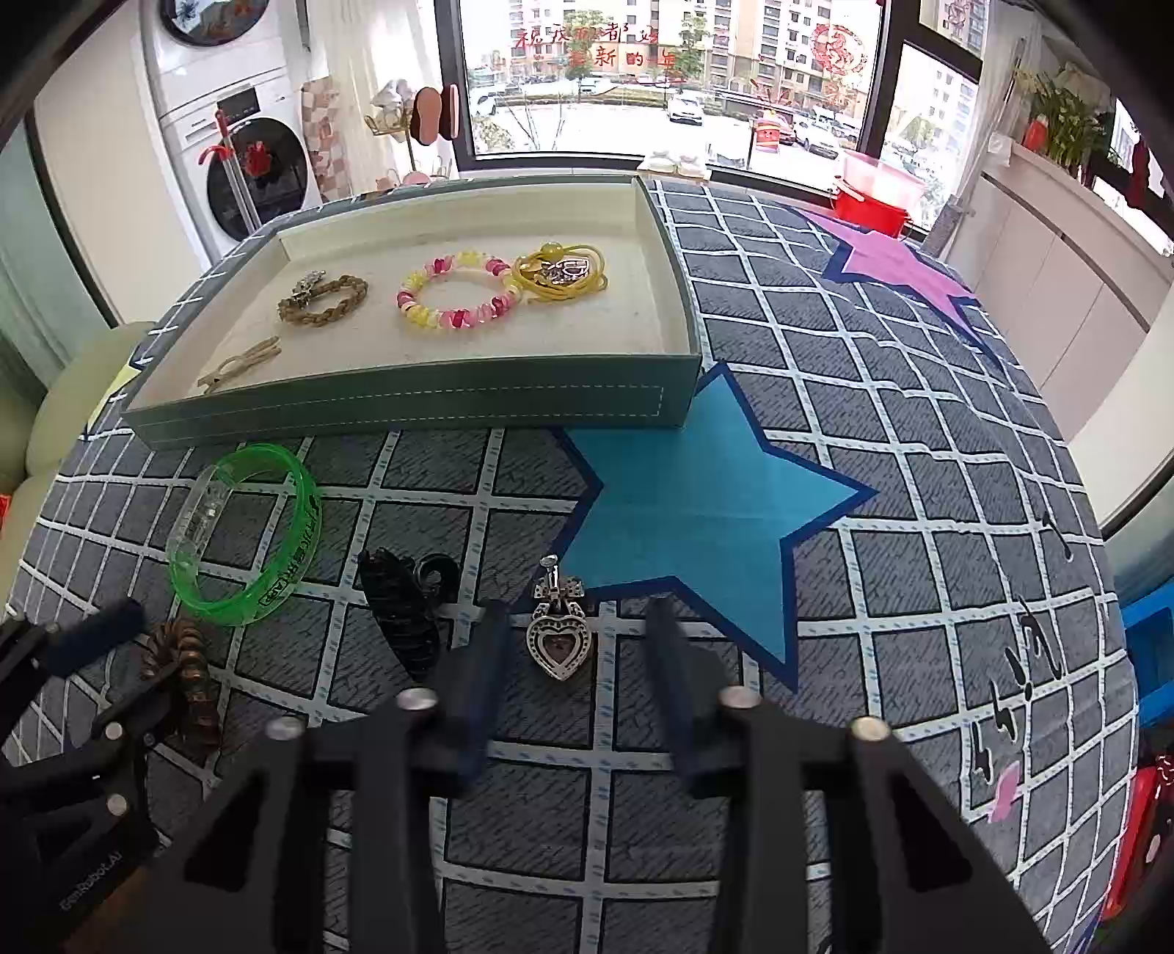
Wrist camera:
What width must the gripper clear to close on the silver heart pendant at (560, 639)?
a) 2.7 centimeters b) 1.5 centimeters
b
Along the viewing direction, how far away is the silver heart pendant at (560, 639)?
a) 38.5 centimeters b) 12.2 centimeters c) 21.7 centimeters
b
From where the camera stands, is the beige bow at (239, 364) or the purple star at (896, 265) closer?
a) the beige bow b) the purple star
a
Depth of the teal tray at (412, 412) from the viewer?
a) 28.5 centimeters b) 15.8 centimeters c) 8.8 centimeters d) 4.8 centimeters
b
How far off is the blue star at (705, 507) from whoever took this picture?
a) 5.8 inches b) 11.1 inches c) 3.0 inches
a
